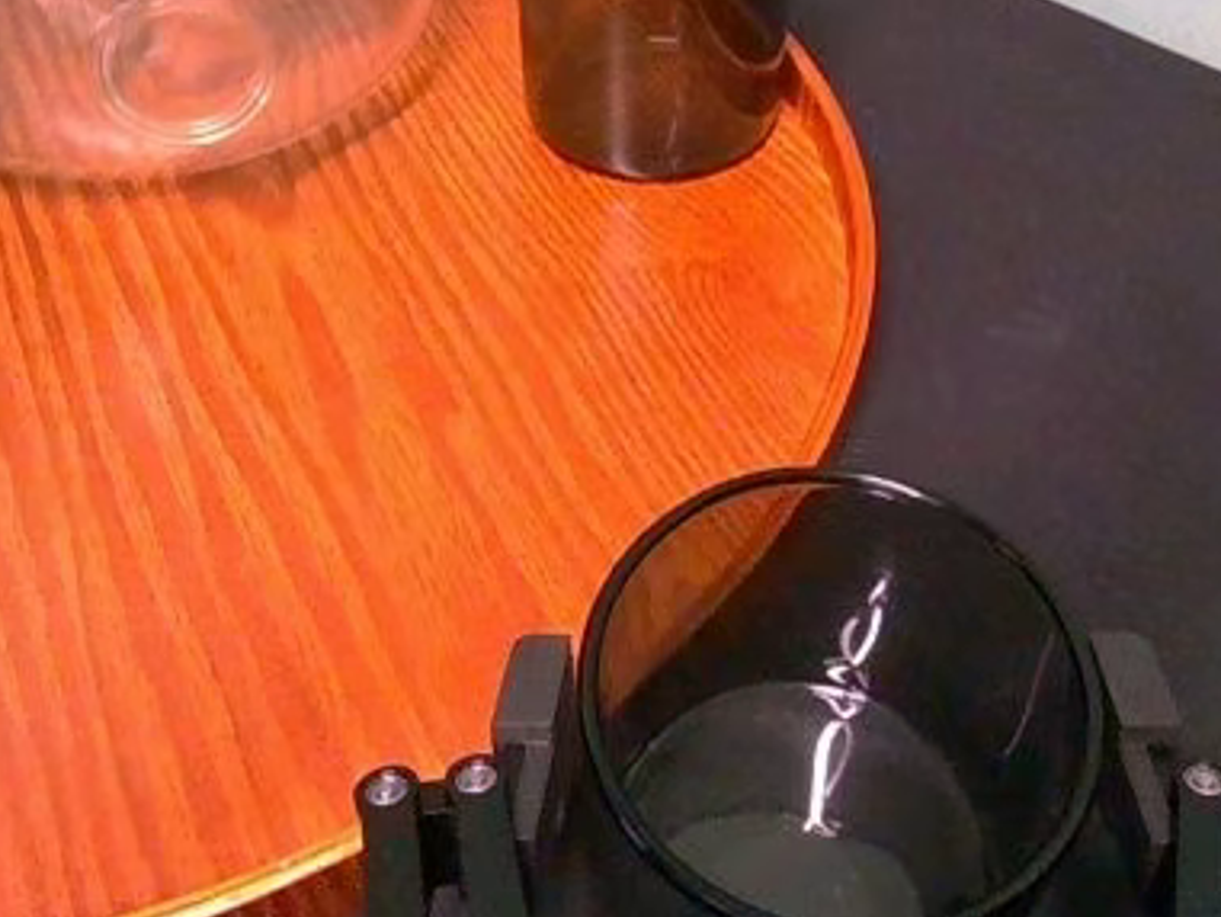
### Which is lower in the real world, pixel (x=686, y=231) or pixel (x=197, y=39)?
pixel (x=686, y=231)

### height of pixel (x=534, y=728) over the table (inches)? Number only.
2.4

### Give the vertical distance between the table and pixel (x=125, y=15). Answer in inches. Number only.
2.1

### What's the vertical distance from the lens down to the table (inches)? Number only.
7.8

